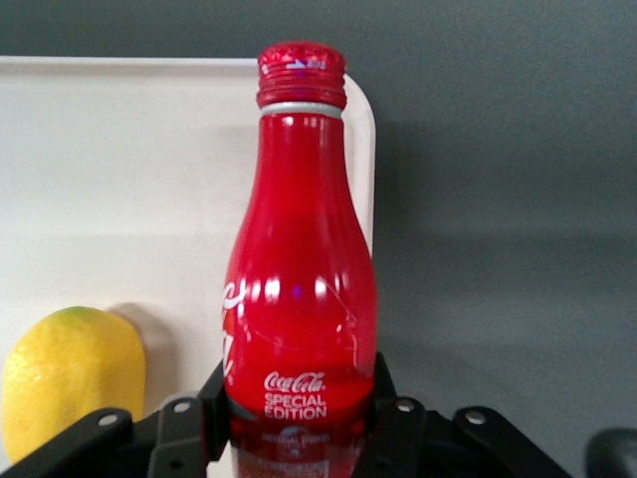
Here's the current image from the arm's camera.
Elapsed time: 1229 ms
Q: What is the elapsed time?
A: 1229 ms
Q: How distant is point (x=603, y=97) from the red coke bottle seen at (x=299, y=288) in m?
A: around 0.191 m
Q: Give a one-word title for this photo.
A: Gripping
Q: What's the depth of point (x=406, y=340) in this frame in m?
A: around 0.198 m
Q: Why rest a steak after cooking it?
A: To help it keep its juices
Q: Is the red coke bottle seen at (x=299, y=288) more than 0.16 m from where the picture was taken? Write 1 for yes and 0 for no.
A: 0
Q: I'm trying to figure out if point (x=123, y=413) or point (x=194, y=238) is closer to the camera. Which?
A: point (x=123, y=413)
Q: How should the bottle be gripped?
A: Firmly around its body, kept upright
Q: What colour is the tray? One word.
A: White
